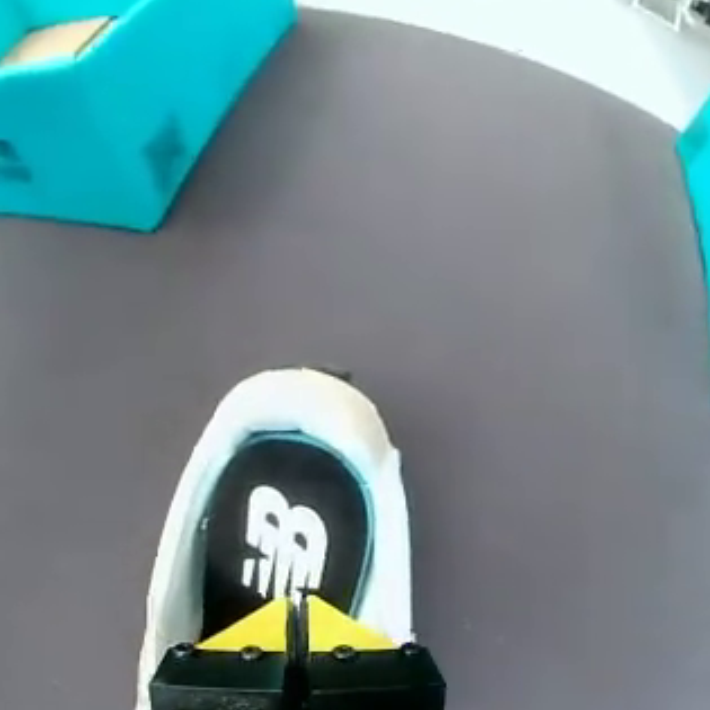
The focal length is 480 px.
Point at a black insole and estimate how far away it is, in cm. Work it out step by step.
Position in the image: (289, 524)
Edge pixels: (205, 535), (367, 542)
Apparent span = √((367 - 205)² + (542 - 535)²) = 162 px
Real span ≈ 5.5 cm
Distance = focal length × real span / apparent span = 480 × 5.5 / 162 = 16.3 cm
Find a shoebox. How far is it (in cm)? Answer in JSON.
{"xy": [64, 86], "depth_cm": 15.9}
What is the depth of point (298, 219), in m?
0.281
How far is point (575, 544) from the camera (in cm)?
22.9
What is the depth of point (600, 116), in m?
0.309
